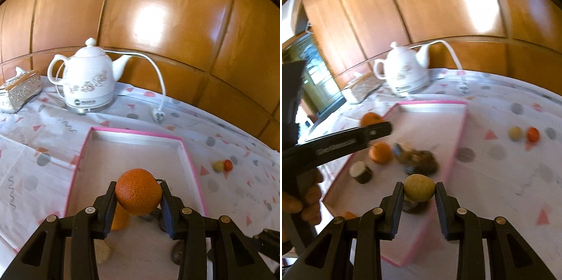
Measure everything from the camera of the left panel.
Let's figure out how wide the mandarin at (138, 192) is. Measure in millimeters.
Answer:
34 mm
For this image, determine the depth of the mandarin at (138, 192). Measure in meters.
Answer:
0.09 m
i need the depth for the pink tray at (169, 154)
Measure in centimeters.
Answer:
26 cm
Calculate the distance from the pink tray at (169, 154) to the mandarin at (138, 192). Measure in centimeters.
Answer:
18 cm
